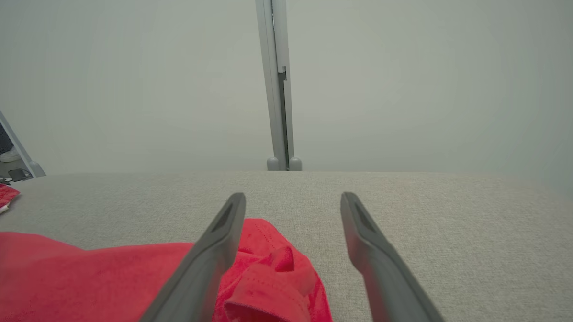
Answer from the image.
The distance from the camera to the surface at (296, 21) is 0.59 metres.
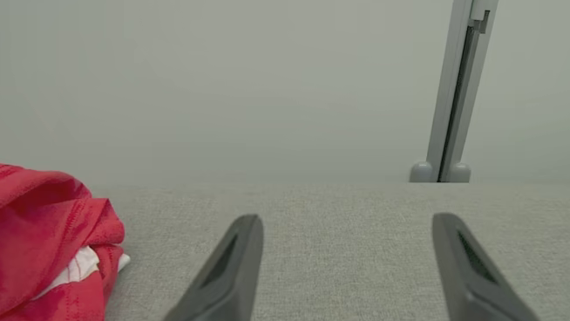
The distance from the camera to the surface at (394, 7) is 0.65 metres.
